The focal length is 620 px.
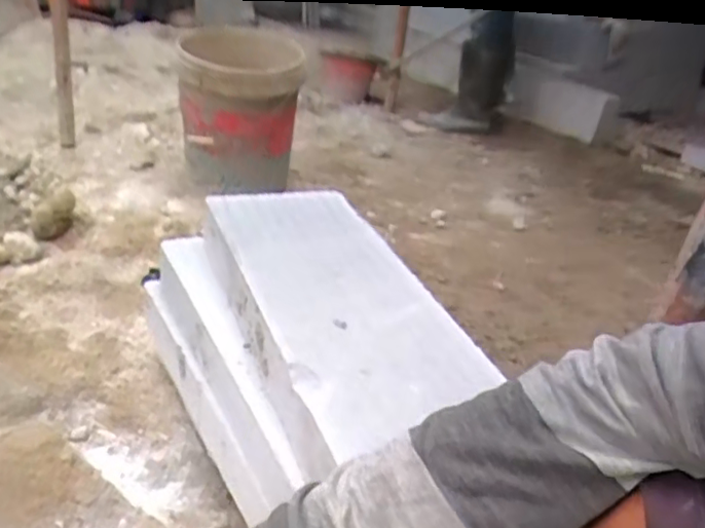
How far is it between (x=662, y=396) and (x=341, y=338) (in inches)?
14.55

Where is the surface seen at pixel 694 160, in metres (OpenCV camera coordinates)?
(1.202, -0.363, 2.195)

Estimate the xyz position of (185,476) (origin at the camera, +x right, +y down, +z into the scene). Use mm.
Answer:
(-216, 275, 807)

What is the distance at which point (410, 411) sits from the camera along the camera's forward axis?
21.49 inches

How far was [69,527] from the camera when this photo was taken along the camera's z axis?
0.72 metres

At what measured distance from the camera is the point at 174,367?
0.83m

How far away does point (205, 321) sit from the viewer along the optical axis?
74.2 cm

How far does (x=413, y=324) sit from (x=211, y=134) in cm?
102.6

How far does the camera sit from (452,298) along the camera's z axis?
131.3 cm

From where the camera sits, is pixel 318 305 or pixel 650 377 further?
pixel 318 305

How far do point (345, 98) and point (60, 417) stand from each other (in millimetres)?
2005

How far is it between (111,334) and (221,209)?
382 millimetres

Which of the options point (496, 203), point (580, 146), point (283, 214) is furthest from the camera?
point (580, 146)

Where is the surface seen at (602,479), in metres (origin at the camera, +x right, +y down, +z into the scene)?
(0.115, 0.099, 0.287)

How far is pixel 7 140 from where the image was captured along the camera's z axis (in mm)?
1961

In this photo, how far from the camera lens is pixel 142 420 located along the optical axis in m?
0.88

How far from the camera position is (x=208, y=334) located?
0.73 metres

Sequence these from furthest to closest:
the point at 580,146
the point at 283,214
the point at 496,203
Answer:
the point at 580,146 > the point at 496,203 > the point at 283,214

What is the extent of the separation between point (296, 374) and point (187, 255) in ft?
1.19

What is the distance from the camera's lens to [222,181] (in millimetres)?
1573

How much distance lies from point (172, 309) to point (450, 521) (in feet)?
2.02

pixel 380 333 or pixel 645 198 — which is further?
pixel 645 198

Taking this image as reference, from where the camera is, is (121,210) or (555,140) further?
(555,140)
